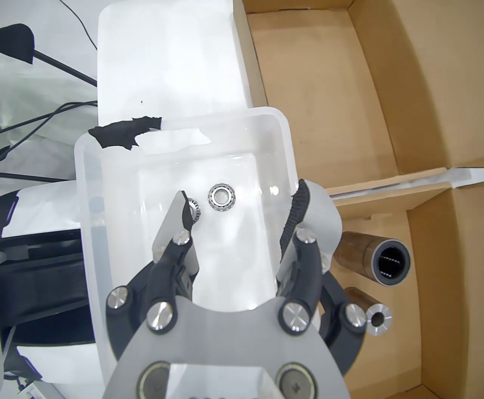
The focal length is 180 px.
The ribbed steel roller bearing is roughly 3.6 cm across.
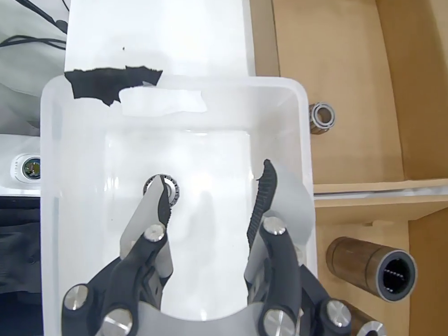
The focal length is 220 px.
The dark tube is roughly 4.7 cm across.
